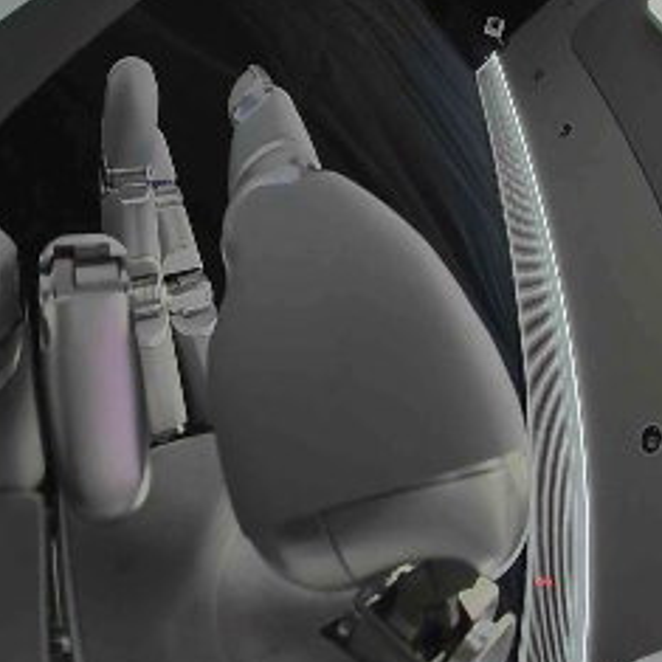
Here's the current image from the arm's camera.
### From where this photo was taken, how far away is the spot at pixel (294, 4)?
roughly 97 cm

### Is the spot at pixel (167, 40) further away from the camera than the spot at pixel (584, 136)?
no

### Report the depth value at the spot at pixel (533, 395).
roughly 159 cm

